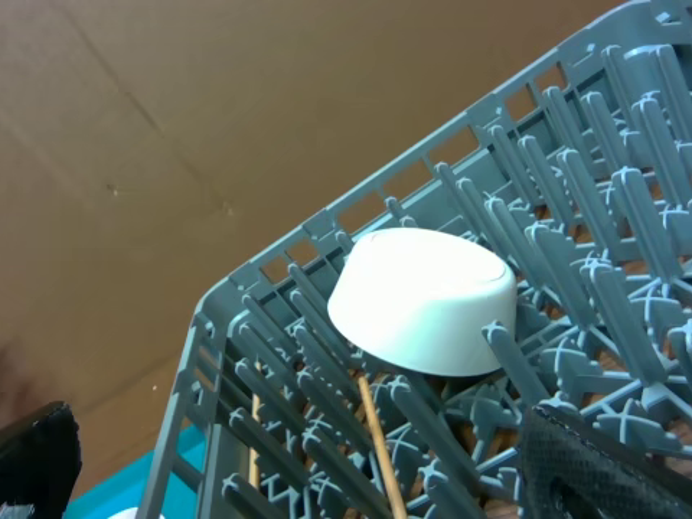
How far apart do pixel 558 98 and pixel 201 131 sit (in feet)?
1.280

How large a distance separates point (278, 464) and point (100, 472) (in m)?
0.374

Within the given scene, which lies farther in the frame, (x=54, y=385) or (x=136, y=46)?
(x=54, y=385)

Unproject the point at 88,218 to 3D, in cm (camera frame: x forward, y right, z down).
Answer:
(59.6, -34.6, -5.5)

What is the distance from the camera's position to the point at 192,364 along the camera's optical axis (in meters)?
0.383

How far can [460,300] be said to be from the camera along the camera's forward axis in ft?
0.825

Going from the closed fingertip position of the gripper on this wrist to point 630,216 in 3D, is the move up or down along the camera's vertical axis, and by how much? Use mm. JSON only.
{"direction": "up", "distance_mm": 56}

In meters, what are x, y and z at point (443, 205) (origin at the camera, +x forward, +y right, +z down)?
(0.476, 0.095, -0.054)

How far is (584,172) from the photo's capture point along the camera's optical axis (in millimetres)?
303

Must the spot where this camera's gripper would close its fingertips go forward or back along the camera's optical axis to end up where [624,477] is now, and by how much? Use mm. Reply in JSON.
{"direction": "back", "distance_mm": 24}

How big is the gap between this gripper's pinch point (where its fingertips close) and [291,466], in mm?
247

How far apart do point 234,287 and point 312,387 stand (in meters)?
0.206

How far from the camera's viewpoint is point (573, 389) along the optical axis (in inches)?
10.40

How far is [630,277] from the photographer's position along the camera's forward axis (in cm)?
28.7

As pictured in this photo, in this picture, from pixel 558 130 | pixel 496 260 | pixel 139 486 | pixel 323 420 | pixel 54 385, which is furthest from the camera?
pixel 54 385

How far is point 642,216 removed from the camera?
251mm

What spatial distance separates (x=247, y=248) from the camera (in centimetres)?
63.4

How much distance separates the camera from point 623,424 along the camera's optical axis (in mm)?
223

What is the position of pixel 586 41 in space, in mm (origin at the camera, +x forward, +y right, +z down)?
(413, 201, -185)

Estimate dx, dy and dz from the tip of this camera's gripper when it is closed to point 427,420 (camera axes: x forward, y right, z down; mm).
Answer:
(166, 53, 53)

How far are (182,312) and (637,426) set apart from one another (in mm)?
579

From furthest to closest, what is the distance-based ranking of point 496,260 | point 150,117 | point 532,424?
point 150,117
point 496,260
point 532,424

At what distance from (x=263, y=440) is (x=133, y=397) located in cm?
45.1

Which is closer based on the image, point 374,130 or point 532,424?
point 532,424

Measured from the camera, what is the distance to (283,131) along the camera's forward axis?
0.574m

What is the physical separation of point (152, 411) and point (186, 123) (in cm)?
37.5

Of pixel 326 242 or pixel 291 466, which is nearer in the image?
pixel 291 466
